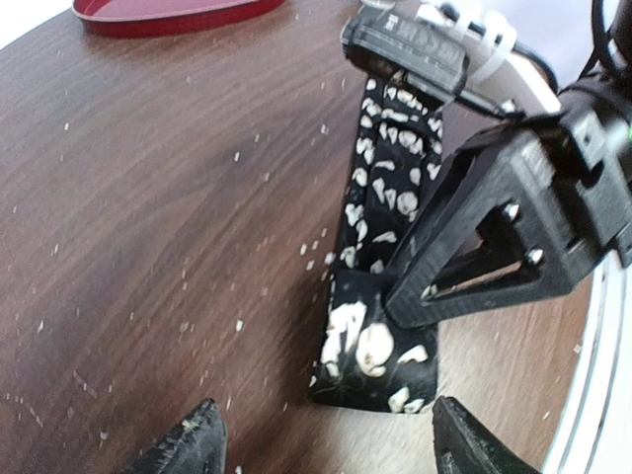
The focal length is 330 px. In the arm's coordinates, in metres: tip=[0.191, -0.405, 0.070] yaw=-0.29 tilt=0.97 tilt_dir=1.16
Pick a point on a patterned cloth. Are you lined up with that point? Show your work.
Patterned cloth: at (376, 365)
Spot straight below the gripper: (308, 417)
Offset right in the image ≈ 0.023 m
Offset up in the image ≈ 0.020 m
Image right, in the arm's axes = (cos(yaw), sin(yaw)) = (cos(-0.29), sin(-0.29)) = (0.958, -0.286)
Image up, in the arm's axes = (-sin(yaw), cos(yaw)) = (0.286, 0.958)
Move = offset right × image right + offset up × image up = 0.023 × (0.958, -0.286) + 0.020 × (0.286, 0.958) = (0.028, 0.013) m
Target = tip + move = (0.191, -0.405) + (0.028, 0.013) = (0.219, -0.392) m
Distance to move = √(0.028² + 0.013²) = 0.031 m
Lined up (within 0.02 m)? 0.031 ≥ 0.02, so no
